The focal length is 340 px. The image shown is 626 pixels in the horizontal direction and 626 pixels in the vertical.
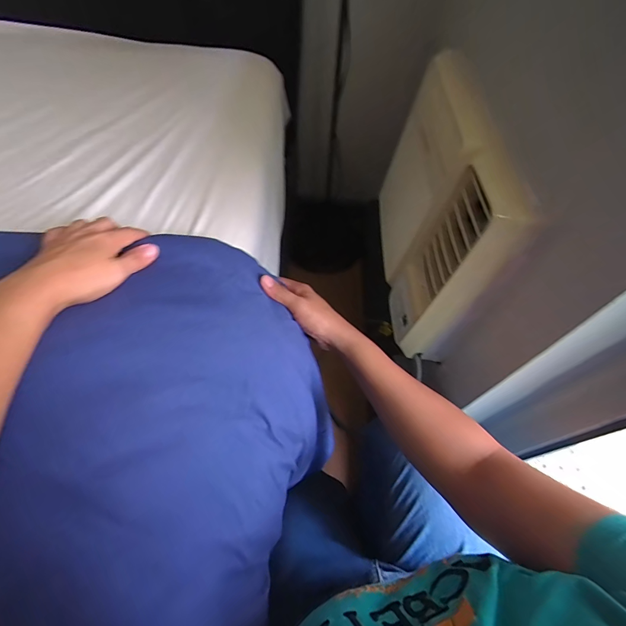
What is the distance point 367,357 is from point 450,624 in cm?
23.6

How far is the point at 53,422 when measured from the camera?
25.0 cm

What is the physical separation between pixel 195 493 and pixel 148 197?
373mm

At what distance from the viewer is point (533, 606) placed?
212 millimetres

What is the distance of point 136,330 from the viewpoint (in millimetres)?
311

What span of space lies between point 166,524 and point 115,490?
1.83 inches

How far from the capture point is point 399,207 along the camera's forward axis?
0.68 m

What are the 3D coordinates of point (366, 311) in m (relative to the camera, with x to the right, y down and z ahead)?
(0.155, -0.004, 0.990)

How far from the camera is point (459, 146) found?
474 millimetres

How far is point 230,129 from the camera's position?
54.9 cm

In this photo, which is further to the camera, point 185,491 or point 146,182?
point 146,182

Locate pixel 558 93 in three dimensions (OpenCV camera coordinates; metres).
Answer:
(0.192, -0.172, 0.265)

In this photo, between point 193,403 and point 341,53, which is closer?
point 193,403

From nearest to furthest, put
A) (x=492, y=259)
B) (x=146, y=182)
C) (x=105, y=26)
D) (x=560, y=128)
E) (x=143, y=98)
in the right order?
(x=560, y=128) < (x=492, y=259) < (x=146, y=182) < (x=143, y=98) < (x=105, y=26)

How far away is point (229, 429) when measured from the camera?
0.31 m

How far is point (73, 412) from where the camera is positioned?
26.0 cm

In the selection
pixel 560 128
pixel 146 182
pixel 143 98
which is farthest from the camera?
pixel 143 98

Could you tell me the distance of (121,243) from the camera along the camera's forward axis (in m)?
0.36

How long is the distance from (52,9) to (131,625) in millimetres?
1277

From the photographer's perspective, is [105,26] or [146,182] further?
[105,26]

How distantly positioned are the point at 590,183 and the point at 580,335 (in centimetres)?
15.5

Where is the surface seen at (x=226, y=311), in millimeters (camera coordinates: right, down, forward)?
(-88, -2, 346)

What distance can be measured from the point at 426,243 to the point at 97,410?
0.48 m
